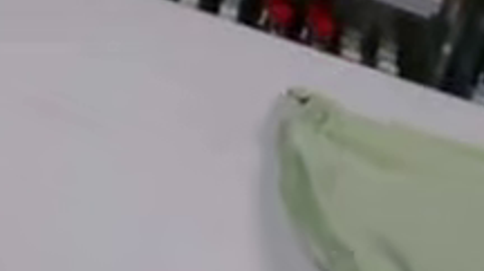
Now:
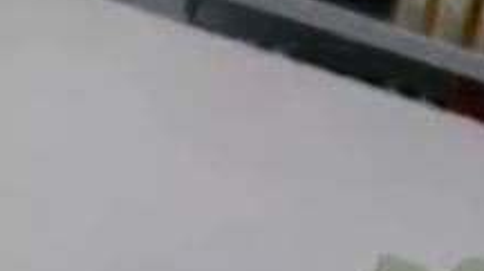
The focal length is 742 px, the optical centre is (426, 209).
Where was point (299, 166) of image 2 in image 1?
[56, 93]
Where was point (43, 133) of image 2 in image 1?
out of view
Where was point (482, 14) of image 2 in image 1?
out of view
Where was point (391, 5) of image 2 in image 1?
out of view
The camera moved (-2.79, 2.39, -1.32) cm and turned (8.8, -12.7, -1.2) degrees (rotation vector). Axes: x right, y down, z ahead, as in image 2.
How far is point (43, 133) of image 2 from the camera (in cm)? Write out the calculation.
Same point in image 1: out of view, so can't triangulate
Depth by eye ≈ 39.7 cm
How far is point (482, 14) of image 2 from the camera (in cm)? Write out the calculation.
Same point in image 1: out of view, so can't triangulate
Depth by eye ≈ 127.6 cm
